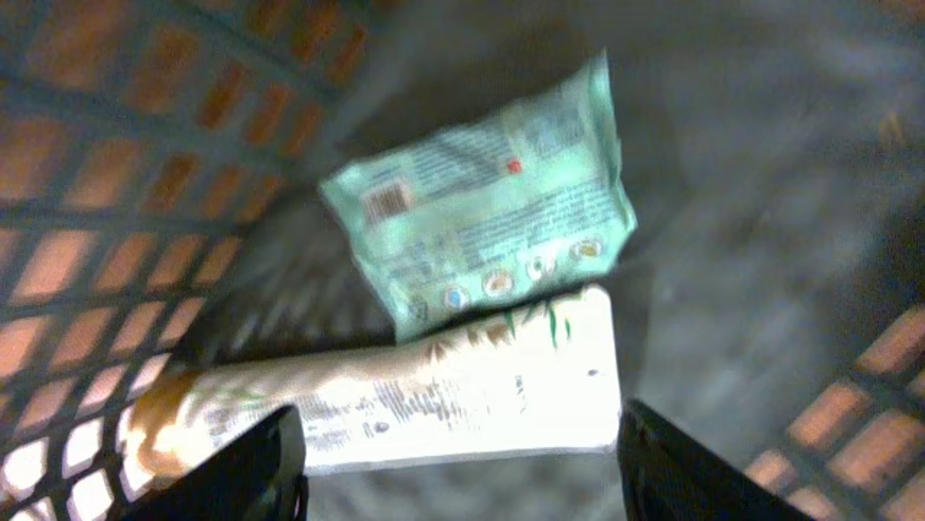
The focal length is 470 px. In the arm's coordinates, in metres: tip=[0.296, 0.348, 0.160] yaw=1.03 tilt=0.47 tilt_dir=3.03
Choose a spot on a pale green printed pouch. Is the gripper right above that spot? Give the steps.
Pale green printed pouch: pixel (486, 214)
Where the gripper would land: (509, 339)
Error right in the picture ≈ -0.010 m
Error up in the picture ≈ 0.049 m
Picture right, in the arm's axes = (cos(yaw), sin(yaw)) = (cos(1.03), sin(1.03)) = (0.515, 0.857)
Picture up, in the arm's axes = (-sin(yaw), cos(yaw)) = (-0.857, 0.515)
Move = error right × picture right + error up × picture up = -0.010 × (0.515, 0.857) + 0.049 × (-0.857, 0.515) = (-0.047, 0.017) m
Goal = tip + move = (0.296, 0.348) + (-0.047, 0.017) = (0.249, 0.365) m
Length of the move = √((-0.047)² + 0.017²) = 0.050 m
Lined up (within 0.02 m)? 0.050 ≥ 0.02, so no
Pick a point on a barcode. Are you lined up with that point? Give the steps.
Barcode: pixel (386, 201)
Where the gripper would land: (509, 339)
Error right in the picture ≈ -0.053 m
Error up in the picture ≈ 0.055 m
Picture right, in the arm's axes = (cos(yaw), sin(yaw)) = (cos(1.03), sin(1.03)) = (0.515, 0.857)
Picture up, in the arm's axes = (-sin(yaw), cos(yaw)) = (-0.857, 0.515)
Move = error right × picture right + error up × picture up = -0.053 × (0.515, 0.857) + 0.055 × (-0.857, 0.515) = (-0.074, -0.017) m
Goal = tip + move = (0.296, 0.348) + (-0.074, -0.017) = (0.222, 0.331) m
Length of the move = √((-0.074)² + (-0.017)²) = 0.076 m
Lined up (within 0.02 m)? 0.076 ≥ 0.02, so no
